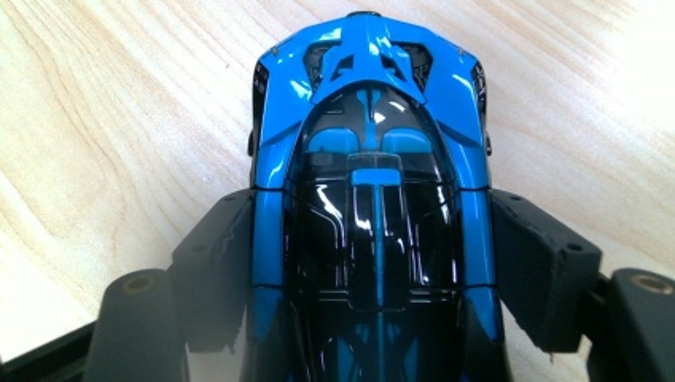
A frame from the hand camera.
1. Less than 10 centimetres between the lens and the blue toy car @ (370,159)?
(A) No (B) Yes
(B) Yes
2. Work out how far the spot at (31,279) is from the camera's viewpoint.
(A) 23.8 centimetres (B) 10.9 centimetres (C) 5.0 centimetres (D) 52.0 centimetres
(B) 10.9 centimetres
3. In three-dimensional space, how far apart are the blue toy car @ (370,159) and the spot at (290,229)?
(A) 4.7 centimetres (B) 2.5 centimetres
(B) 2.5 centimetres
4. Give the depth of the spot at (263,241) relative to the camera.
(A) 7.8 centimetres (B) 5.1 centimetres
(A) 7.8 centimetres
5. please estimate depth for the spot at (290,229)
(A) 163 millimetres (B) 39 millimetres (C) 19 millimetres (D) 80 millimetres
(D) 80 millimetres
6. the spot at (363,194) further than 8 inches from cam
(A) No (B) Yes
(A) No
